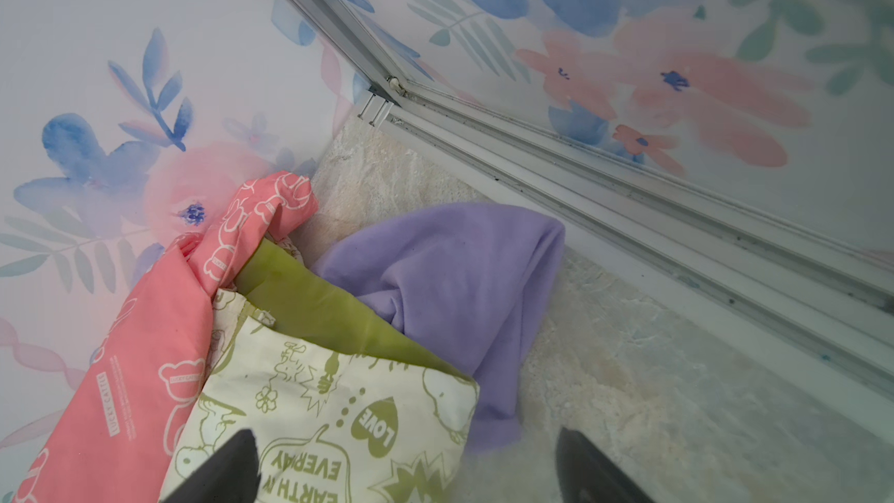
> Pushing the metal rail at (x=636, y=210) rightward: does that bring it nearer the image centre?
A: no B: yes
A: no
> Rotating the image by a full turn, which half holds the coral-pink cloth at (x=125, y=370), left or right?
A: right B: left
B: left
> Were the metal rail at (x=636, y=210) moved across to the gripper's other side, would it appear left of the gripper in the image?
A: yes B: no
A: yes
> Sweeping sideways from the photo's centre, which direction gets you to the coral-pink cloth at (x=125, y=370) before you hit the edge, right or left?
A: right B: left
B: left
